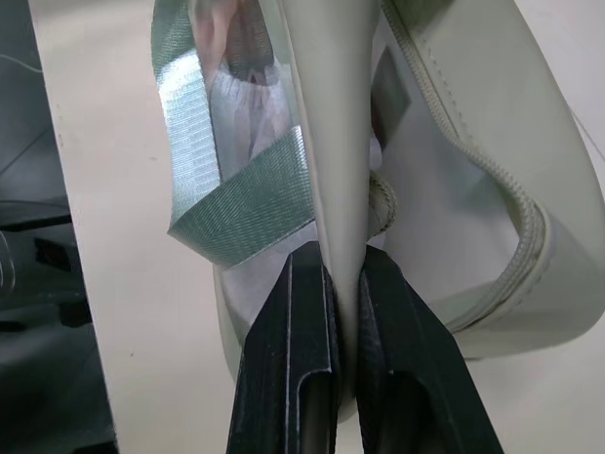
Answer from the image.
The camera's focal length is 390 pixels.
> What's nearer the camera in this picture, pixel (x=318, y=299) or pixel (x=120, y=430)?
pixel (x=318, y=299)
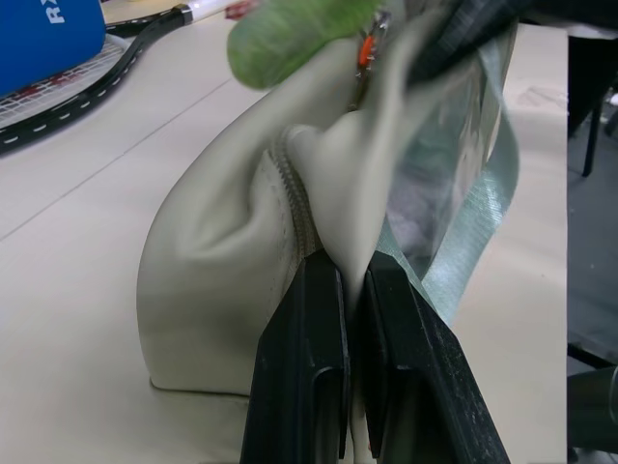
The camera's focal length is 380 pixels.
> What's nearer the camera in this picture, pixel (x=129, y=37) or pixel (x=360, y=270)?
pixel (x=360, y=270)
